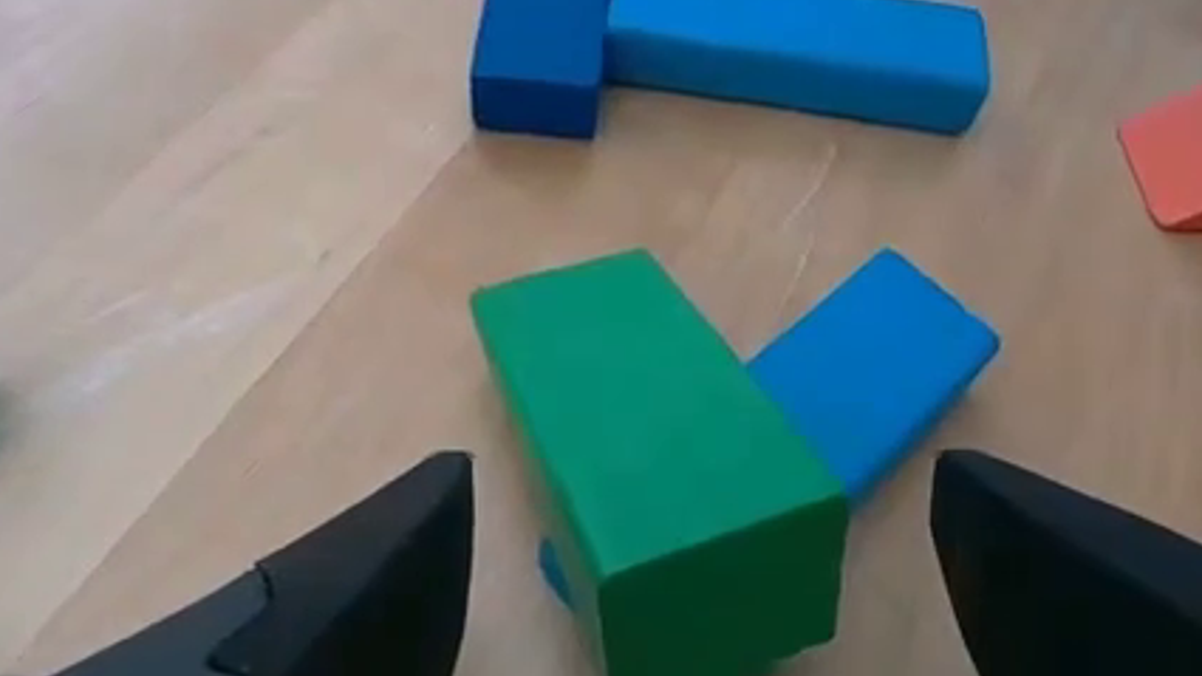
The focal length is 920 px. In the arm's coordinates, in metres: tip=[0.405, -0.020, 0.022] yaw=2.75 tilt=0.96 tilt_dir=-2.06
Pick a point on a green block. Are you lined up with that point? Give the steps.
Green block: at (660, 476)
Going straight down, the gripper lands at: (693, 502)
Offset right in the picture ≈ -0.005 m
Offset up in the picture ≈ 0.001 m
Picture right, in the arm's axes = (cos(yaw), sin(yaw)) = (cos(2.75), sin(2.75)) = (-0.924, 0.382)
Picture up, in the arm's axes = (-sin(yaw), cos(yaw)) = (-0.382, -0.924)
Move = offset right · picture right + offset up · picture up = -0.005 · (-0.924, 0.382) + 0.001 · (-0.382, -0.924) = (0.004, -0.003) m
Goal = tip + move = (0.405, -0.020) + (0.004, -0.003) = (0.409, -0.023) m
Distance to move = √(0.004² + (-0.003)²) = 0.005 m
Lined up (within 0.02 m)? 0.005 < 0.02, so yes
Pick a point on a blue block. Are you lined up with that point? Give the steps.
Blue block: at (869, 363)
Going straight down, the gripper lands at: (693, 502)
Offset right in the picture ≈ 0.031 m
Offset up in the picture ≈ 0.030 m
Picture right, in the arm's axes = (cos(yaw), sin(yaw)) = (cos(2.75), sin(2.75)) = (-0.924, 0.382)
Picture up, in the arm's axes = (-sin(yaw), cos(yaw)) = (-0.382, -0.924)
Move = offset right · picture right + offset up · picture up = 0.031 · (-0.924, 0.382) + 0.030 · (-0.382, -0.924) = (-0.040, -0.016) m
Goal = tip + move = (0.405, -0.020) + (-0.040, -0.016) = (0.365, -0.036) m
Distance to move = √((-0.040)² + (-0.016)²) = 0.043 m
Lined up (within 0.02 m)? 0.043 ≥ 0.02, so no
